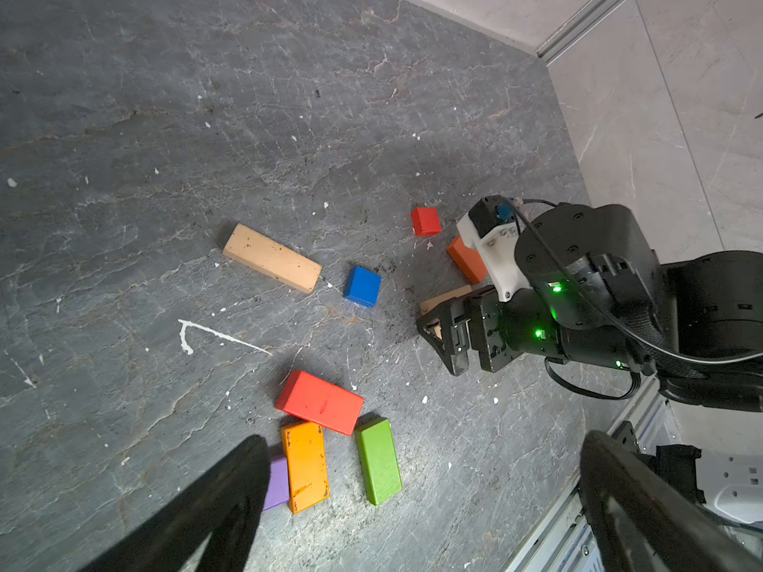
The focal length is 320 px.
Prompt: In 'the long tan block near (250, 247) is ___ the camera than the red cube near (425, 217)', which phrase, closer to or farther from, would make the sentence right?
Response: closer to

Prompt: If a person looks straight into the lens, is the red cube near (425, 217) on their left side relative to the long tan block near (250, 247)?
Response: yes

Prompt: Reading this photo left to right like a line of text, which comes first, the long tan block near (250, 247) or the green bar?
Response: the long tan block

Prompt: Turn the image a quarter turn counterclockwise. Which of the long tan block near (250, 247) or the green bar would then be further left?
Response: the long tan block

